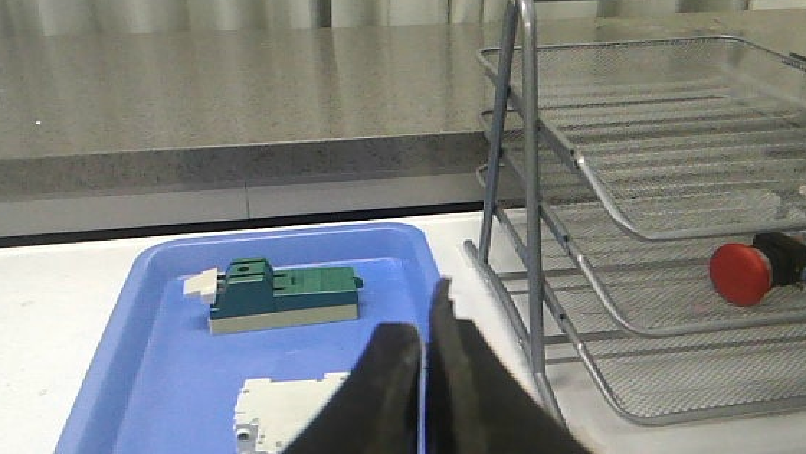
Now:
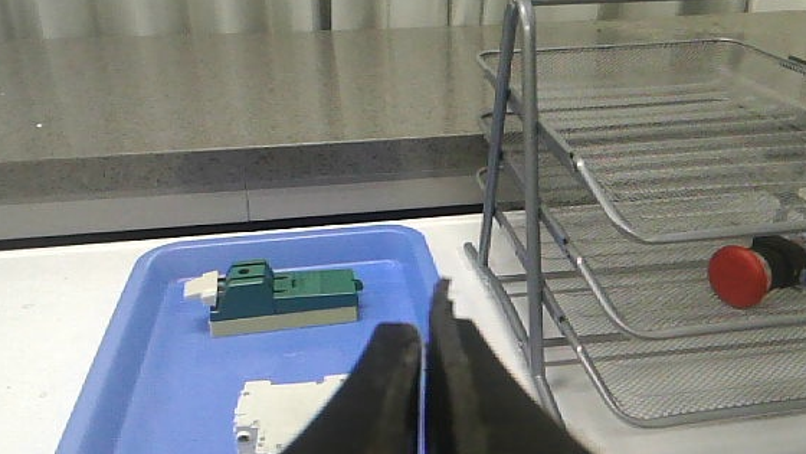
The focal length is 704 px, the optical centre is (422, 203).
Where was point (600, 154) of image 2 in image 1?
[602, 152]
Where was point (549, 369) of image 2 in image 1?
[549, 367]
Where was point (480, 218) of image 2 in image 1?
[480, 215]
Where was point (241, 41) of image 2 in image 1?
[240, 38]
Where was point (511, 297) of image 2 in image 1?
[511, 295]
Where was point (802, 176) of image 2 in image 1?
[803, 173]
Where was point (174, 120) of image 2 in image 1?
[174, 117]
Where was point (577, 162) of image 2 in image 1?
[578, 159]
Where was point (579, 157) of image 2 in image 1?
[580, 154]
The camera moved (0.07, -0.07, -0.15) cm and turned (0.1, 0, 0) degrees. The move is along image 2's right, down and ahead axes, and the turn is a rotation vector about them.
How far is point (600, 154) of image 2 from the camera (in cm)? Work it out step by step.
Same point in image 1: (602, 152)
Lens distortion: small
With the camera's turn undone = (602, 152) rotated by (-0.1, 0, 0) degrees = (602, 153)
Parallax in x = 602 - 600 = 2 px, too small to triangulate
Depth ≈ 51.5 cm
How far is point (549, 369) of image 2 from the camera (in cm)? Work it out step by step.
Same point in image 1: (549, 367)
Lens distortion: small
With the camera's turn undone = (549, 367) rotated by (-0.1, 0, 0) degrees = (549, 368)
Parallax in y = 368 - 369 = -1 px, too small to triangulate
Depth ≈ 53.4 cm
